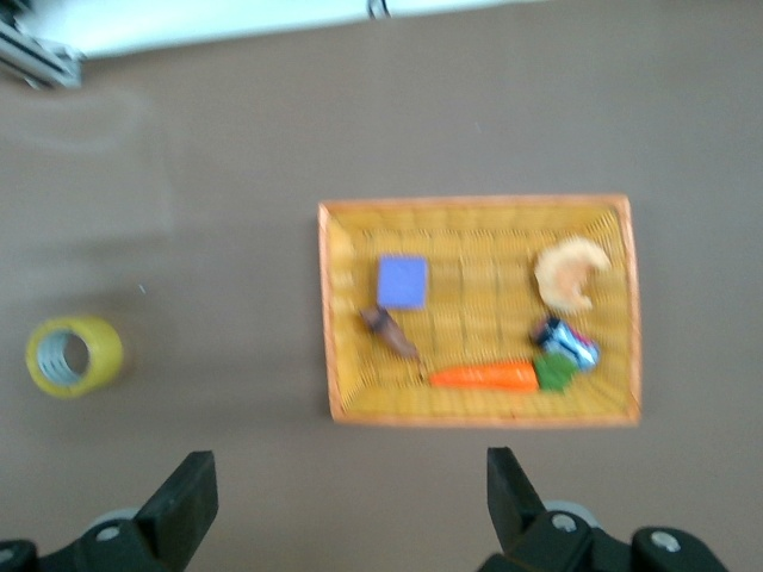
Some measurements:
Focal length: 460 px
Check whether the width of the yellow basket at pixel (477, 411) is under 70 cm. Answer in JSON. Answer: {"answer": true}
how far is the tape at pixel (73, 354) from the yellow basket at pixel (477, 411) in real life
[cm] Answer in JSON. Answer: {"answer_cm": 59.4}
